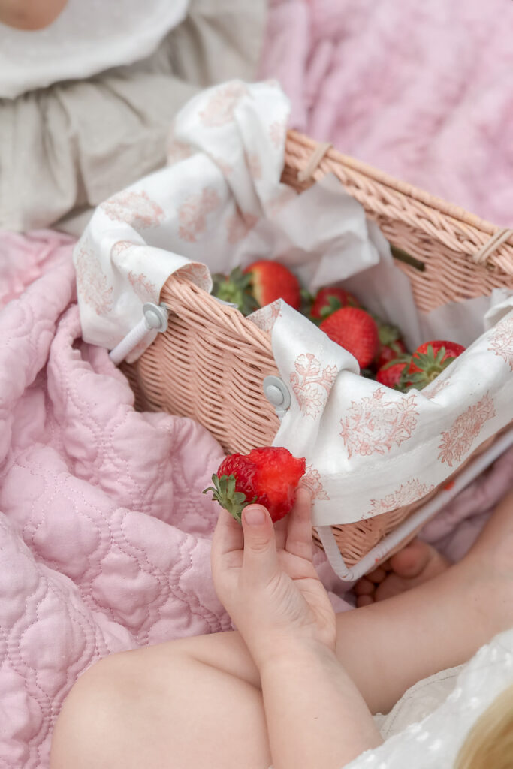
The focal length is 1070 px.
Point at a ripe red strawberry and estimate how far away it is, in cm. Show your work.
Position in the image: (258, 481)
Endpoints: (203, 490), (305, 471)
Apparent size = sqrt((305 - 203)^2 + (490 - 471)^2) = 104 px
Actual size: about 5.8 cm
Distance = focal length * actual size / apparent size = 1070 * 5.8 / 104 = 59.7 cm
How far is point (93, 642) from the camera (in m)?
0.671
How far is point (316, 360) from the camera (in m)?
0.623
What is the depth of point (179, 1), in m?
0.876
